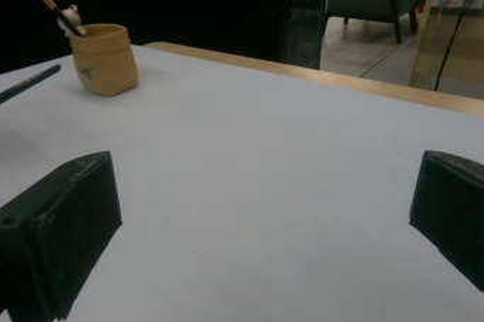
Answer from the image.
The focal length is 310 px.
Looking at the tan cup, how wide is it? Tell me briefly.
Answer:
Somewhere near 7.4 centimetres.
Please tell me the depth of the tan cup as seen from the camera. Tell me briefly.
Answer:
39.0 centimetres from the camera.
